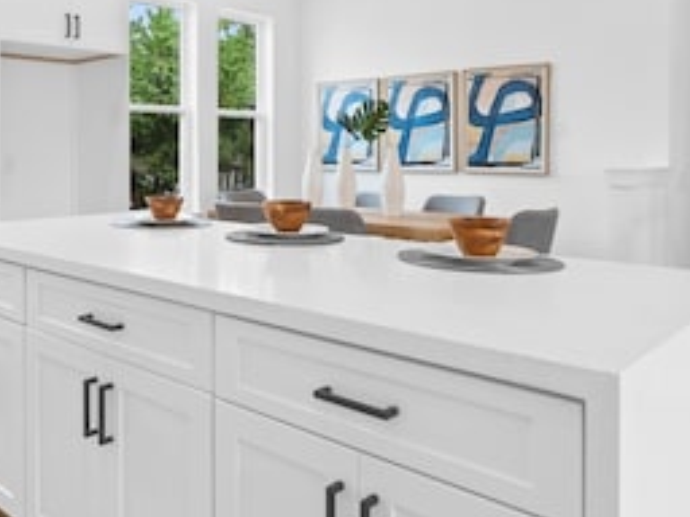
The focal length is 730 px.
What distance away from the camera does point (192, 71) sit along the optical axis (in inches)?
220

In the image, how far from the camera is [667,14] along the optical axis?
189 inches

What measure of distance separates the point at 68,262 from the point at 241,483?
2.24ft

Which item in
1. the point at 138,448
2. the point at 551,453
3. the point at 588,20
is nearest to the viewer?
the point at 551,453

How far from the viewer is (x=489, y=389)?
3.66 ft

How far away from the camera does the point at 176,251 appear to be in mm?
1898

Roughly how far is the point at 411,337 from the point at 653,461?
1.13 ft

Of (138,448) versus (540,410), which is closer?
(540,410)

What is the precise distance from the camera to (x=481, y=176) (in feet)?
18.3

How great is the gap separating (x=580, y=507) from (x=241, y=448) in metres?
0.61

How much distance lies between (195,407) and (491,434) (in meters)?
0.62

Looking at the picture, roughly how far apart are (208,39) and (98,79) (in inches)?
49.5

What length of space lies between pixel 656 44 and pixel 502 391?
4.37m

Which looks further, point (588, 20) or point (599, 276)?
point (588, 20)

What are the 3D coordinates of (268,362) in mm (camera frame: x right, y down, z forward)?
(-152, 182, 1372)

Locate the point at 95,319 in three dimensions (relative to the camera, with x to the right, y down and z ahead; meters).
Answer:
(-0.59, 0.14, 1.68)

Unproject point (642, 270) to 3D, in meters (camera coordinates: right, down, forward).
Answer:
(0.61, 0.01, 1.76)

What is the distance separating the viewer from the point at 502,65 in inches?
214

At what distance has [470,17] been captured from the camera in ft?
18.2

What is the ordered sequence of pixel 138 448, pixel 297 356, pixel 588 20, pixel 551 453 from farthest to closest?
pixel 588 20 → pixel 138 448 → pixel 297 356 → pixel 551 453

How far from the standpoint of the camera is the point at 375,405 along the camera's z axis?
1236 millimetres

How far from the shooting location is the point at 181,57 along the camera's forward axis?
555 cm

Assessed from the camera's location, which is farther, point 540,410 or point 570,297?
point 570,297
